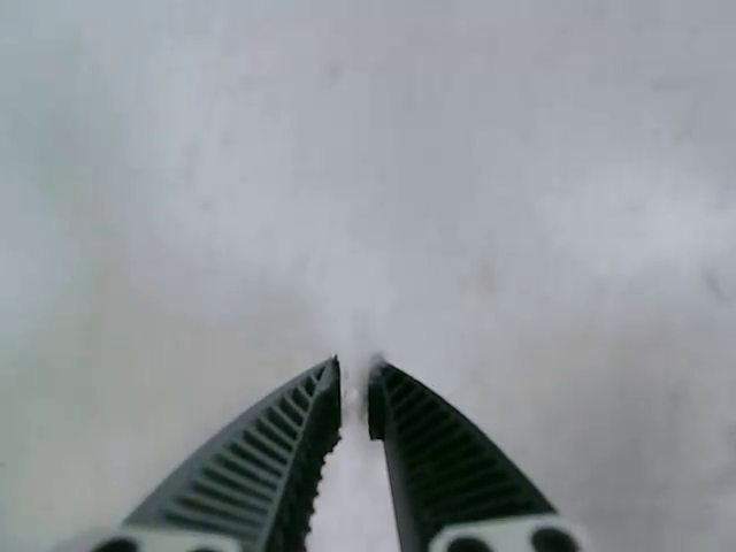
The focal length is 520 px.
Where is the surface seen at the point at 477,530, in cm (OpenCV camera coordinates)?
(1.7, 3.8, 7.9)

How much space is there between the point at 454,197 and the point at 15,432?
0.15 m

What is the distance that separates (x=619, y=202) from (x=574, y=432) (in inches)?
2.85

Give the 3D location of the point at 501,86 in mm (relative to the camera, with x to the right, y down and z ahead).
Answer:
(44, -62, 171)

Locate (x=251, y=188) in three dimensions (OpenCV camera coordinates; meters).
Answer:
(-0.037, -0.029, 0.168)

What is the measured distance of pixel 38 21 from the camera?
0.18m

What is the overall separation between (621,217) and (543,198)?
2.5 cm

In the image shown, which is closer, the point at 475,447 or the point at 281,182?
the point at 475,447

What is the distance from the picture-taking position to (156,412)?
6.19 inches

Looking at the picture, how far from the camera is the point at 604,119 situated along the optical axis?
16.8 centimetres

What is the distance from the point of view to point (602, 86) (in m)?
0.17

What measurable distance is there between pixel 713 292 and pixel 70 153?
21.0 cm

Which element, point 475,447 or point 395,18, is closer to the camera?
point 475,447

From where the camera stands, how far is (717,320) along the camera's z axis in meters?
0.16

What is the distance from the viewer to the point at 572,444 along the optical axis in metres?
0.15

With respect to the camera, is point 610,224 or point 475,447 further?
point 610,224

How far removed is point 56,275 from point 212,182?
0.186 feet

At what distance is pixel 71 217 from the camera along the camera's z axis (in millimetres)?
168

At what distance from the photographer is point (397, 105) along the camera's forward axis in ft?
0.56

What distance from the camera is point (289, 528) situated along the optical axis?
0.09 metres

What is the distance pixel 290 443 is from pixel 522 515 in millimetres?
43
